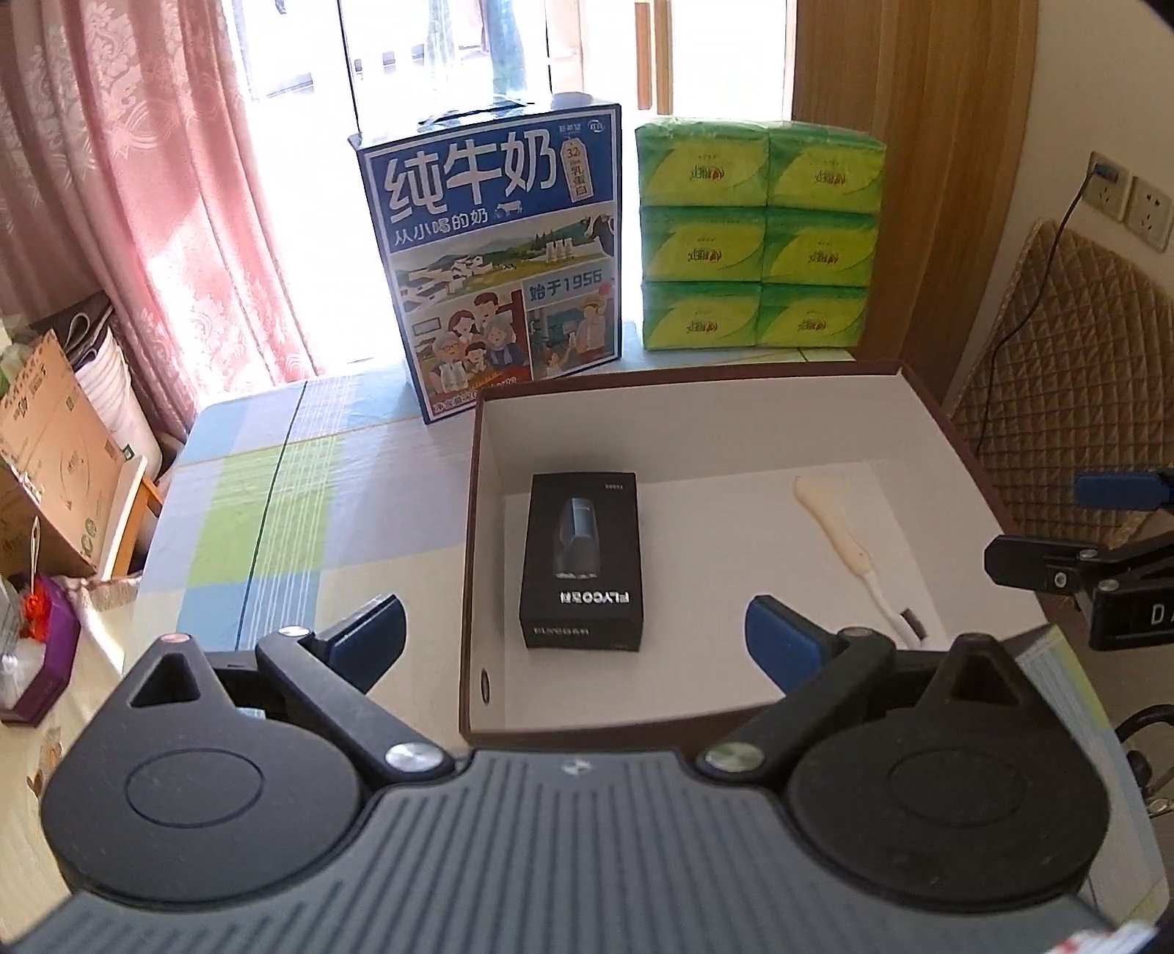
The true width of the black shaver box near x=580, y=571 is 7.9 centimetres.
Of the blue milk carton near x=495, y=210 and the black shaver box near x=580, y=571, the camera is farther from the blue milk carton.
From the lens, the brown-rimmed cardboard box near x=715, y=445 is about 44.4 centimetres away.
